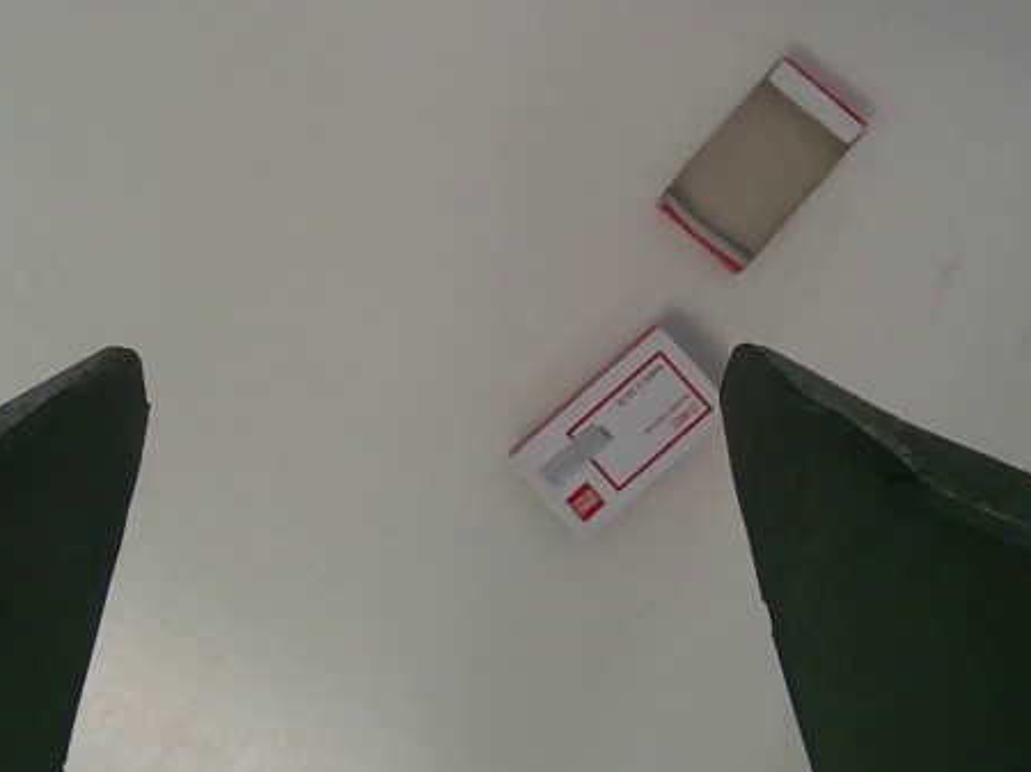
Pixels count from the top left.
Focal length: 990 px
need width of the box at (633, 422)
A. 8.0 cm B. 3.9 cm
B
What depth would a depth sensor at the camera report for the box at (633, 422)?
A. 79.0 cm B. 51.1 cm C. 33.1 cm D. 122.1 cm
C
